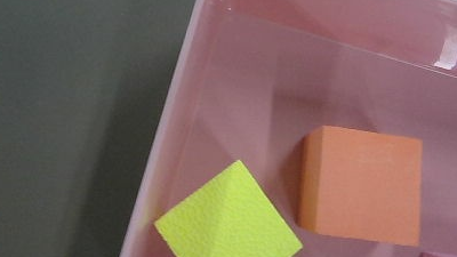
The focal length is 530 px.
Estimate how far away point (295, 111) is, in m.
0.379
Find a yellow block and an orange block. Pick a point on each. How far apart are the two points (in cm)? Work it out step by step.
Yellow block: pixel (229, 235), depth: about 30.2 cm
Orange block: pixel (360, 181), depth: about 31.3 cm
Offset in the image plane: about 8.2 cm
Depth offset = 31.3 - 30.2 = 1.1 cm
Straight-line distance = sqrt(offset in the image plane^2 + depth offset^2) = sqrt(8.2^2 + 1.1^2) = 8.3 cm
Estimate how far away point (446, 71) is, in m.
0.393
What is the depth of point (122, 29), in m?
0.384
